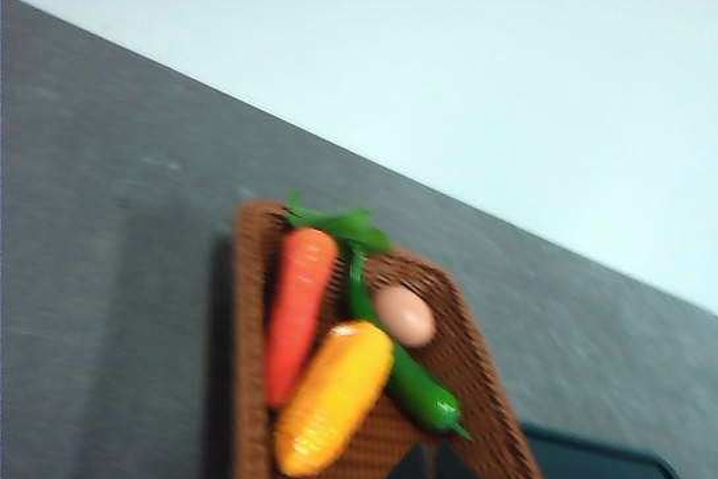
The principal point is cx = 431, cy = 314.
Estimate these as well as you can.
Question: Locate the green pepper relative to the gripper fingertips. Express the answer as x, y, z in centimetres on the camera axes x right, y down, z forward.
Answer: (-1.6, 1.8, 30.7)

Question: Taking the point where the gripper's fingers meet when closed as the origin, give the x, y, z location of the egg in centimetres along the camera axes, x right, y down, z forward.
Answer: (-2.2, -2.9, 35.0)

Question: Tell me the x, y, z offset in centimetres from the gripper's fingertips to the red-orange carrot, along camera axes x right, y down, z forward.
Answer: (-9.0, -3.1, 27.3)

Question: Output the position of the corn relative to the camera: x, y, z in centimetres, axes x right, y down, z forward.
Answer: (-5.7, 4.9, 34.3)

